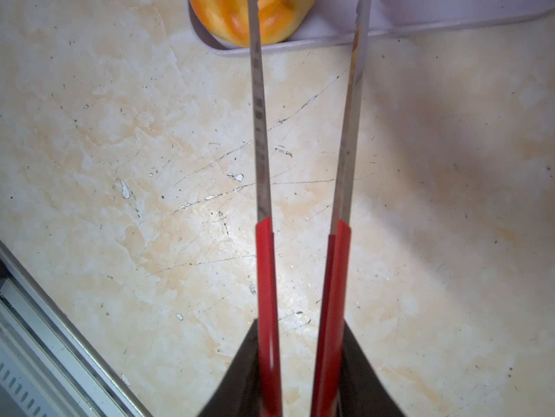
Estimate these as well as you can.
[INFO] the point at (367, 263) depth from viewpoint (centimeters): 18
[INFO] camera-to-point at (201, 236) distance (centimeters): 22
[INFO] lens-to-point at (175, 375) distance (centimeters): 25
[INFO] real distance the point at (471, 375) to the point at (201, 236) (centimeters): 25
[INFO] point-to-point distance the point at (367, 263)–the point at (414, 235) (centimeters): 4
